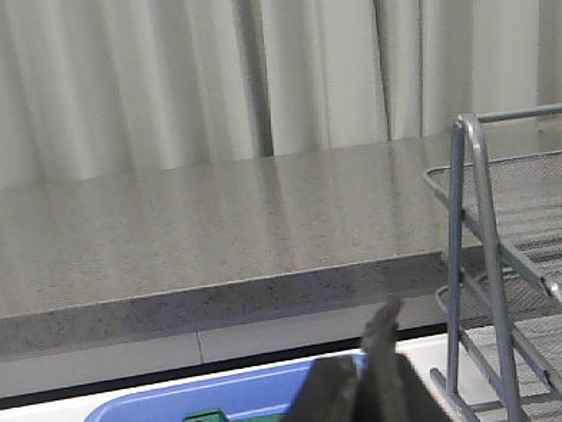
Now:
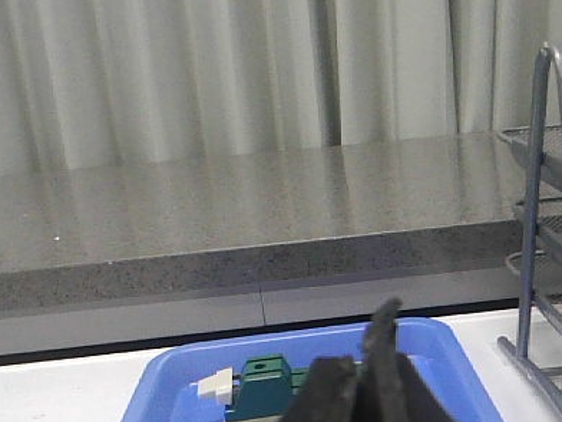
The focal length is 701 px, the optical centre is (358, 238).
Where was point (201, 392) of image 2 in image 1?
out of view
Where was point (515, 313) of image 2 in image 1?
[445, 343]
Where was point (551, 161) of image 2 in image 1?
[469, 219]
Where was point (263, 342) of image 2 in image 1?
[202, 388]
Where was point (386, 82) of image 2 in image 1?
[316, 90]
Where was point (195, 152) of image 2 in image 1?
[124, 166]
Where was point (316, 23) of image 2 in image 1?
[242, 33]
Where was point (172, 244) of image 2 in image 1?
[104, 288]
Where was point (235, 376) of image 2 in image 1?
out of view
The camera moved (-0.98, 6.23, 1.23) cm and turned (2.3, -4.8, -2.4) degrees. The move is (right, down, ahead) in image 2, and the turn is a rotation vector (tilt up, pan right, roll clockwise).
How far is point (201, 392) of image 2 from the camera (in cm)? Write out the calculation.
Match in image 1: out of view, so can't triangulate
Estimated depth ≈ 51.9 cm
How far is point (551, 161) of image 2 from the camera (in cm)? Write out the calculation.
Match in image 1: (469, 219)
Lens distortion: small
Corrected for the turn = (469, 219) rotated by (-2.3, 4.8, 2.4) degrees = (530, 253)
Parallax in y = 253 - 161 = 92 px
Pixels from centre = 253 - 238 = 15 px
Depth = (focal length × move down - pixels from centre × move ahead) / parallax = (701 × 6.23 - 15 × 1.23) / 92 = (4367.23 - 18.45) / 92 = 4348.78 / 92 = 47.3 cm
